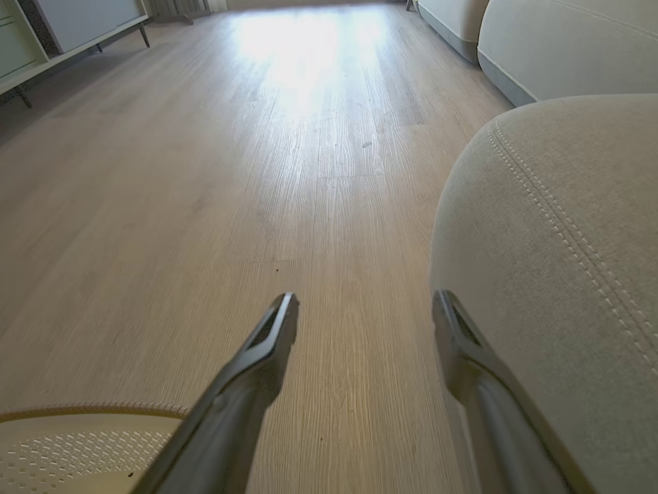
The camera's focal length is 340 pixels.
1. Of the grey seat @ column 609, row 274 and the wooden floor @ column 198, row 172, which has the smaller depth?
the grey seat
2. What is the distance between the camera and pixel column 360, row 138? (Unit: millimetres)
1036 millimetres
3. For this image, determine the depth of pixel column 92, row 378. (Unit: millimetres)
550 millimetres
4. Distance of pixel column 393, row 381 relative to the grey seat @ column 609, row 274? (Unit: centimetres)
37 centimetres
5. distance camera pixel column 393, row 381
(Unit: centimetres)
48 centimetres
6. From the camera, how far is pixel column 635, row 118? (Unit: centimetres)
23 centimetres
